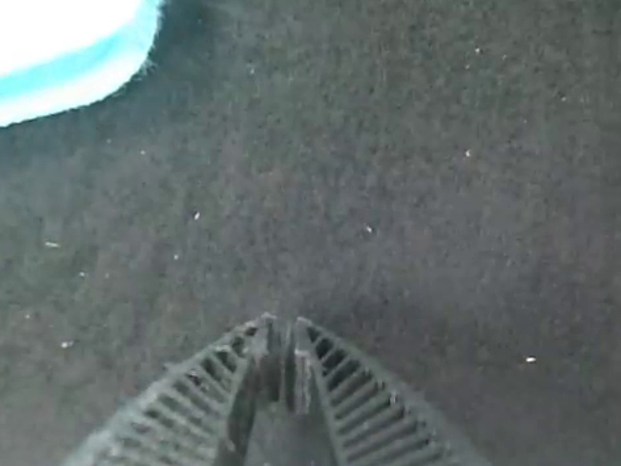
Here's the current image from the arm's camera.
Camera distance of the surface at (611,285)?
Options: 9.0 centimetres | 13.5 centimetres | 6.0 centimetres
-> 13.5 centimetres
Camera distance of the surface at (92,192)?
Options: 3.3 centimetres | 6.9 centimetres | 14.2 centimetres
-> 14.2 centimetres
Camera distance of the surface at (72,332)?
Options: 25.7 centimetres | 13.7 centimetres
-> 13.7 centimetres
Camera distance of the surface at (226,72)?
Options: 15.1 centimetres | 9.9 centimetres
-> 15.1 centimetres
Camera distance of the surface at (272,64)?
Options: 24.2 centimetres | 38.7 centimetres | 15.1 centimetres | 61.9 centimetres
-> 15.1 centimetres
